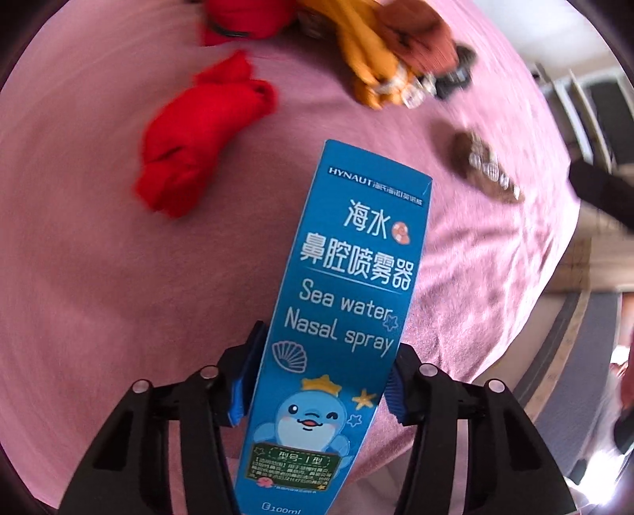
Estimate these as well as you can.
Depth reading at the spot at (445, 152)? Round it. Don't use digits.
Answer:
Seventeen centimetres.
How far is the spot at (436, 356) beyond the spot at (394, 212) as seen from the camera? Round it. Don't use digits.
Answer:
Six centimetres.
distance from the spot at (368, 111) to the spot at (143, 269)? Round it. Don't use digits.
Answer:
Seventeen centimetres.
